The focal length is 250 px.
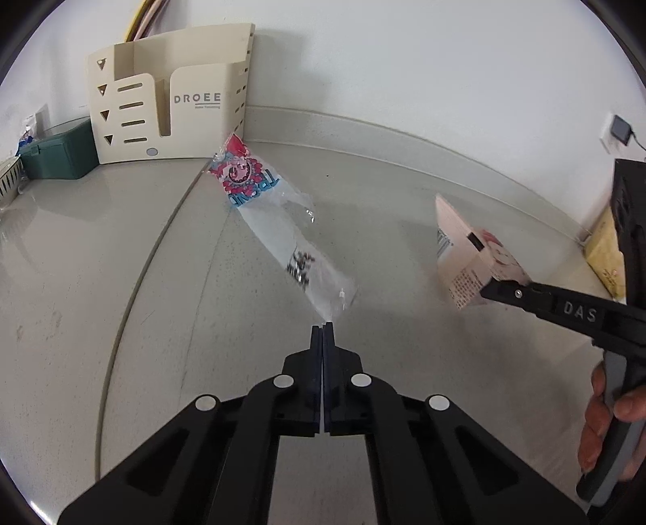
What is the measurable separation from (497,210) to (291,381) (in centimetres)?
43.3

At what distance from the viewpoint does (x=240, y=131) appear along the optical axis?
0.27 meters

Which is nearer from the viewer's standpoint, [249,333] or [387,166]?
[249,333]

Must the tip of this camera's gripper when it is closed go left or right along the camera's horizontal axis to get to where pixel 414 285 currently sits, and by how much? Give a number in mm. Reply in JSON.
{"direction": "right", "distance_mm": 75}

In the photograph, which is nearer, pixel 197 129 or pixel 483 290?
pixel 483 290

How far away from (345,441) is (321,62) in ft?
1.22

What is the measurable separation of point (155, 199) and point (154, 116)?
10.5cm

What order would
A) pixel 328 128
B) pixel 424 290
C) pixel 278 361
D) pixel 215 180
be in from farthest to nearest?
pixel 328 128 > pixel 215 180 > pixel 424 290 > pixel 278 361

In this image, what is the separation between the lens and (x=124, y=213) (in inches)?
7.05

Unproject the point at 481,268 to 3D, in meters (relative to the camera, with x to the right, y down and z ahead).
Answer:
(0.111, 0.001, 0.149)

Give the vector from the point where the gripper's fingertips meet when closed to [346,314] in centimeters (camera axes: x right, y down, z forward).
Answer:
(1.6, -0.4, 3.4)

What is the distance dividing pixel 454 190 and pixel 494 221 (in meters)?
0.08

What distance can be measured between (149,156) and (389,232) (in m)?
0.30

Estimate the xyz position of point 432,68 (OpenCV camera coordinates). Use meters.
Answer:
(0.147, -0.266, 0.229)

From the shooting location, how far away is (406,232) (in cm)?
23.6

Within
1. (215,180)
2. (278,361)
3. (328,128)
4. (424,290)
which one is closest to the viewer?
(278,361)

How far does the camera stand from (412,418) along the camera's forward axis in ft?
0.21

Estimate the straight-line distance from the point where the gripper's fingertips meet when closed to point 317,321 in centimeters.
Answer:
2.5

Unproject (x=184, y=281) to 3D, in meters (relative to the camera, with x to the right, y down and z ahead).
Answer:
(-0.095, 0.010, 0.153)

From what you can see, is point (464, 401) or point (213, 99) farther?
point (213, 99)

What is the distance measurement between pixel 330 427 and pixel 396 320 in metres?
0.12

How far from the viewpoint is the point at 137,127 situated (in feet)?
0.64

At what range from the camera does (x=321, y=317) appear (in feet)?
0.52

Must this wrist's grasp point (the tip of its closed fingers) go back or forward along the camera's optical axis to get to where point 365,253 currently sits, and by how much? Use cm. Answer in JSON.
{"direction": "forward", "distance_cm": 7.5}

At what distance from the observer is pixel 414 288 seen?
19.2 centimetres

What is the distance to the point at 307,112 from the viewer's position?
28.7 cm

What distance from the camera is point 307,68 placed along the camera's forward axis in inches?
9.45
